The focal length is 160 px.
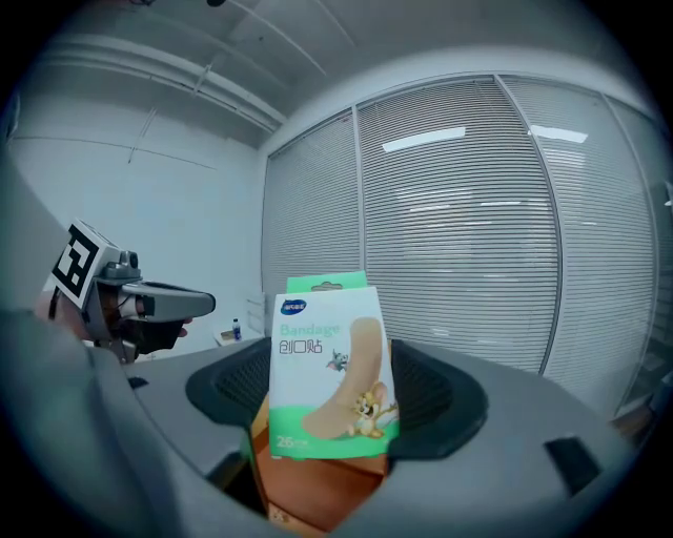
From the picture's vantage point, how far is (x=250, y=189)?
67.31 inches

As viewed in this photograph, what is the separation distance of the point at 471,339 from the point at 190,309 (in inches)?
41.01

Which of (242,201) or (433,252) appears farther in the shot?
(242,201)

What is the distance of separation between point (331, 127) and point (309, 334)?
1.592 m

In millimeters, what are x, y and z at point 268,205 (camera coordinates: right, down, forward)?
(-712, -632, 1553)

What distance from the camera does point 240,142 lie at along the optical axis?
1.514 metres

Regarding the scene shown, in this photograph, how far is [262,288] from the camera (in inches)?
63.13

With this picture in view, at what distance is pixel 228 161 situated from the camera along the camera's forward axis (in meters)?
1.438

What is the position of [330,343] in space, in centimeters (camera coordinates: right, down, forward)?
(-0.3, 4.3, 8.3)

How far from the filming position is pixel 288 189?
137.8cm

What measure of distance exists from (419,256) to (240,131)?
2451 millimetres

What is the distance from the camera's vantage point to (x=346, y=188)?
3.403 ft

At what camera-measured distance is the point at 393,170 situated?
0.848 meters

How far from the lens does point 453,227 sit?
688 millimetres

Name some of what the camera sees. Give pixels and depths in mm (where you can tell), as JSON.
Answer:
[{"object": "brown container", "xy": [317, 495]}, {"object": "package", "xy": [331, 369], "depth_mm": 75}]

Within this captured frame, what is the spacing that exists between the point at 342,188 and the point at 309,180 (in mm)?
361

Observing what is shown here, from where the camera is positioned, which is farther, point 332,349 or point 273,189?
point 273,189

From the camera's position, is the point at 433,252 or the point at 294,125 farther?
the point at 294,125
